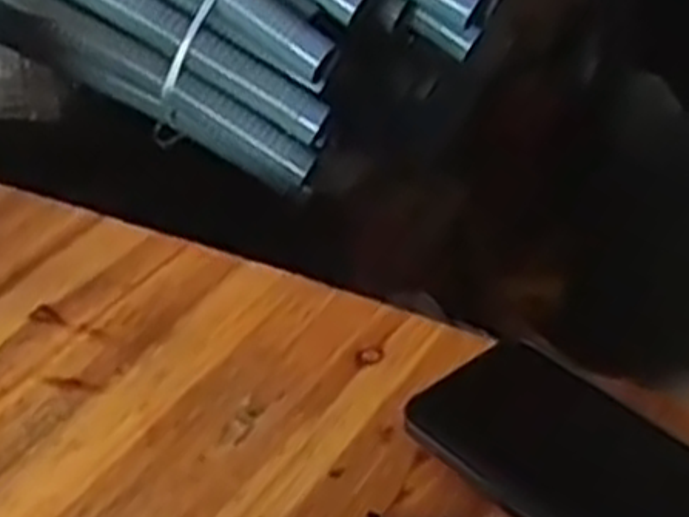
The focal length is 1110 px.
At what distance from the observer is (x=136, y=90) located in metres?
0.827

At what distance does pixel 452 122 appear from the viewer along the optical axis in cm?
129.0

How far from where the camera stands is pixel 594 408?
1.578ft

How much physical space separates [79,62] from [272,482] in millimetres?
452

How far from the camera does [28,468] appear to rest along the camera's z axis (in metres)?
0.498

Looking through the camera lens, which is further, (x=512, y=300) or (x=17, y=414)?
(x=512, y=300)

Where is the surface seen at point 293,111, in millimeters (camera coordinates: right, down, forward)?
(-36, -104, 802)

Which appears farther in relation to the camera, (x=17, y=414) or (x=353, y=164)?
(x=353, y=164)

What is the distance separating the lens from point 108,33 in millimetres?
814

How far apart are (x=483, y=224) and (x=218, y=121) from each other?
648 millimetres

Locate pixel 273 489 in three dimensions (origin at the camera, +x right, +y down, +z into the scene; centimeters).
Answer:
(-3.1, 10.0, 47.4)

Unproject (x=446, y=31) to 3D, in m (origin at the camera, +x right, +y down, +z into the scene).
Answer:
(0.080, -0.177, 0.882)

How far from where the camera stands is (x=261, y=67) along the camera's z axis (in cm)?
80.3

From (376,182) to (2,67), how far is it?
524mm

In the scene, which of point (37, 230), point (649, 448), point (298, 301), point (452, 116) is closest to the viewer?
point (649, 448)

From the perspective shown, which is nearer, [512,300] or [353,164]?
[353,164]

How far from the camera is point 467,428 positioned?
47.9 centimetres

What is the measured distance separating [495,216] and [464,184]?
0.075 metres

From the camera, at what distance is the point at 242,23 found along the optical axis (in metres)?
0.803

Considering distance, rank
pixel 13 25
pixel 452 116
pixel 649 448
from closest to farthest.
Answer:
pixel 649 448, pixel 13 25, pixel 452 116

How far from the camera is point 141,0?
2.653 feet

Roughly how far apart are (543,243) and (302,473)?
107.1 centimetres

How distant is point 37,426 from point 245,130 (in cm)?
34.6
